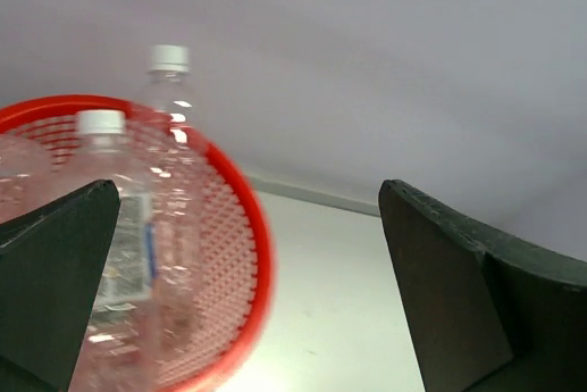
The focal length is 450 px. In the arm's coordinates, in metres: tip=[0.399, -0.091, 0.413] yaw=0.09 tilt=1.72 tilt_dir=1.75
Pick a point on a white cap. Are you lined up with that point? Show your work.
White cap: at (168, 58)
Going straight down, the gripper lands at: (97, 389)
Gap right in the image ≈ -0.027 m (measured parallel to the ground, though from here the point appears right of the landing spot)
Gap up in the image ≈ 0.211 m
Image right, in the arm's axes = (cos(yaw), sin(yaw)) = (cos(0.09), sin(0.09)) = (0.996, 0.090)
Image up, in the arm's axes = (-sin(yaw), cos(yaw)) = (-0.090, 0.996)
Move = gap right * image right + gap up * image up = -0.027 * (0.996, 0.090) + 0.211 * (-0.090, 0.996) = (-0.046, 0.208) m
Goal = tip + move = (0.399, -0.091) + (-0.046, 0.208) = (0.353, 0.117) m
Distance to move = sqrt((-0.046)^2 + 0.208^2) = 0.213 m
Lined up (within 0.02 m)? 0.213 >= 0.02, so no
